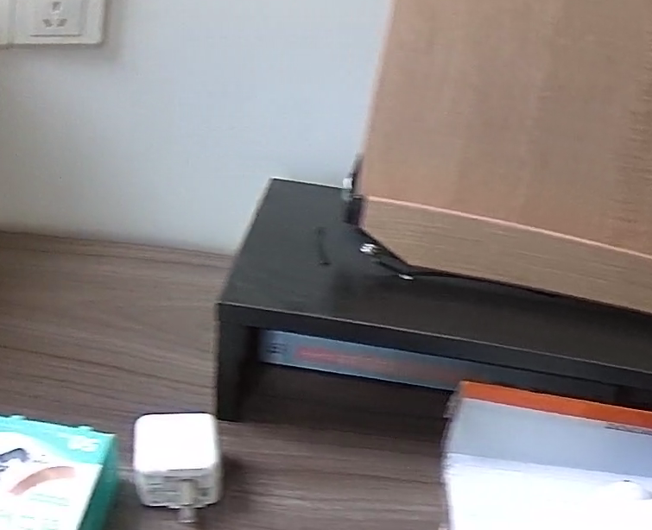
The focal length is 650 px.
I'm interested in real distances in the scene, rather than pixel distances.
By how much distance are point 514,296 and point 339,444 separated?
13.5 centimetres

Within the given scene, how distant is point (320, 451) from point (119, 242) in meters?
0.292

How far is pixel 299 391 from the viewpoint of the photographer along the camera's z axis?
38.7 centimetres

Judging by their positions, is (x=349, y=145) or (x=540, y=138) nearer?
(x=540, y=138)

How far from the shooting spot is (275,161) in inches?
20.34

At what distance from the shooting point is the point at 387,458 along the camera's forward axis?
13.45 inches

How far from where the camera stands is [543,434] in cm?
33.8

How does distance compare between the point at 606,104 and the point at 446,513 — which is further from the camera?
the point at 606,104

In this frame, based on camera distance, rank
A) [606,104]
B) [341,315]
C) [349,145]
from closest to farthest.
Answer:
[341,315] < [606,104] < [349,145]

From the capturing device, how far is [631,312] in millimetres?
376

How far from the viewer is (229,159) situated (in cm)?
51.7

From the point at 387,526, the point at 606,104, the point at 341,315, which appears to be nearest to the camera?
the point at 387,526

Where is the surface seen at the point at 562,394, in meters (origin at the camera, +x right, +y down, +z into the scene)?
(0.134, 0.071, 0.343)

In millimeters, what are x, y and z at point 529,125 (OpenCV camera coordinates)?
(117, -86, 362)

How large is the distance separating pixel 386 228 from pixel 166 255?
23.3 centimetres

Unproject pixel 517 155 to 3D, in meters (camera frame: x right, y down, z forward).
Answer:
(0.110, -0.067, 0.366)

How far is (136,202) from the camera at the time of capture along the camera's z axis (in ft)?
1.765

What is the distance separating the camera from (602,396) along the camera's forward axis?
342 millimetres

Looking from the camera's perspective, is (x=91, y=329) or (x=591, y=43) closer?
(x=591, y=43)

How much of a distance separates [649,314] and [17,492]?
1.229ft

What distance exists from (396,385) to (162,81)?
0.988ft

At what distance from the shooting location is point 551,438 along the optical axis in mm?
338

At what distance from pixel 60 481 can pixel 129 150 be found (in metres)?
0.325
